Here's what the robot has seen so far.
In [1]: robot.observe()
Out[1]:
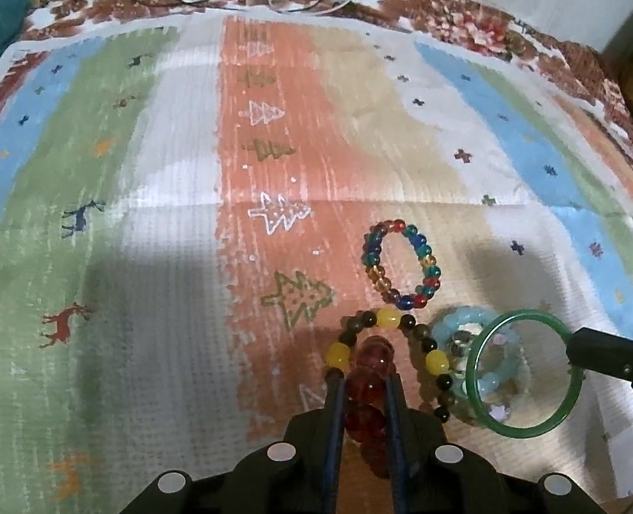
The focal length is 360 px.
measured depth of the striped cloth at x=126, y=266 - 0.196 meters.
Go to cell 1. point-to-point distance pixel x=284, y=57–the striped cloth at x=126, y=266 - 0.330 meters.
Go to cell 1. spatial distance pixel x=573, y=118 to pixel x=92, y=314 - 0.859 meters.
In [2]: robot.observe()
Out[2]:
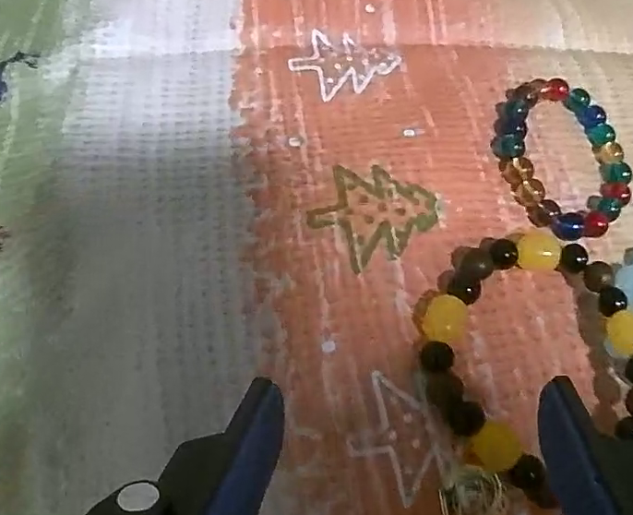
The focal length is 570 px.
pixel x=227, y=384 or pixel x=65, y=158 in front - Pixel x=227, y=384.
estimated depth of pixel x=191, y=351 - 0.158 meters.
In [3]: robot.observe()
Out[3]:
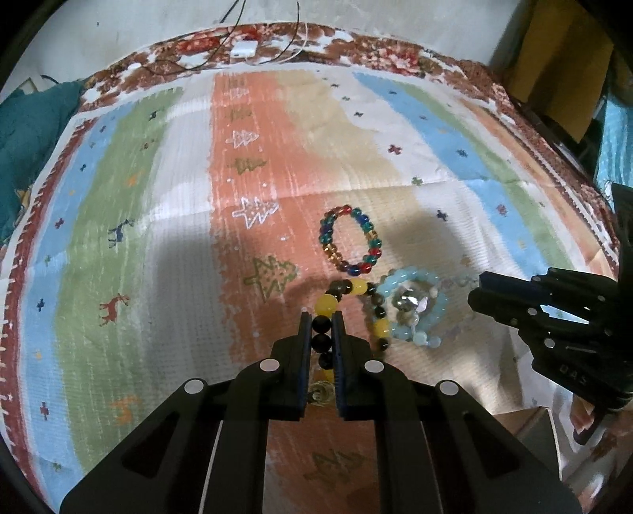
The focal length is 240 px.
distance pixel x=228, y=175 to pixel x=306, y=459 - 0.262 meters.
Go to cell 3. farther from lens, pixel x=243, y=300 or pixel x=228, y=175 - Pixel x=228, y=175.
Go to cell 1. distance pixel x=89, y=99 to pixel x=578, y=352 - 0.467 meters.
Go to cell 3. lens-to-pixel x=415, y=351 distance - 0.170 meters.
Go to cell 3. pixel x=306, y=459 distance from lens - 0.120 meters.
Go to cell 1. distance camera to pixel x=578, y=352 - 0.148 meters.
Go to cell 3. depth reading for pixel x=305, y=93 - 0.357 meters.
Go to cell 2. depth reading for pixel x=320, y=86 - 0.203 meters.
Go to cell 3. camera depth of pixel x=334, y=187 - 0.243 meters.
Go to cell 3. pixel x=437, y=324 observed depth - 0.183 meters.
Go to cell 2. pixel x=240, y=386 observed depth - 0.154 meters.
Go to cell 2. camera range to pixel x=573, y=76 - 0.214 meters.
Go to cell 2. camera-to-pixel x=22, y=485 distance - 0.138 meters.
